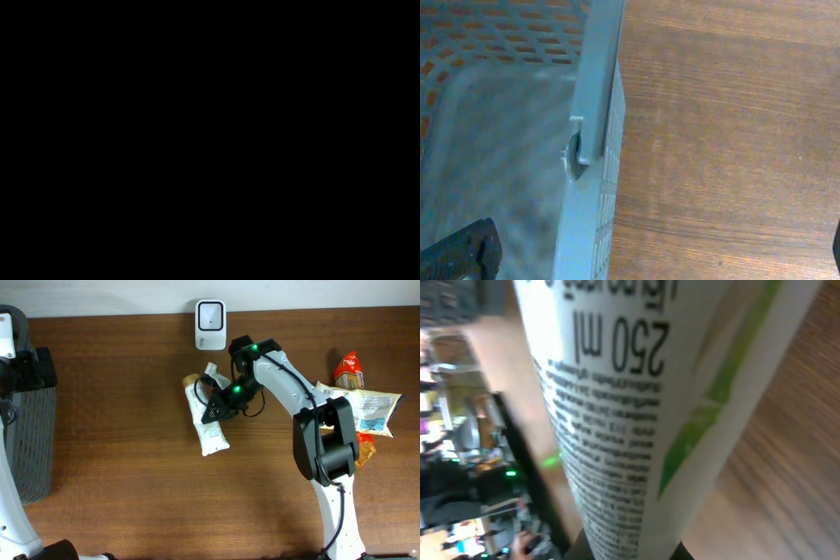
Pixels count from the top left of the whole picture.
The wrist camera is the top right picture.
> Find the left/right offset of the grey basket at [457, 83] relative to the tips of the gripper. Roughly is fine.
Looks like 10 inches to the left.
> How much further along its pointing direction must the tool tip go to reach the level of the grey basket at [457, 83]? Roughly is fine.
That'd be 13 inches.
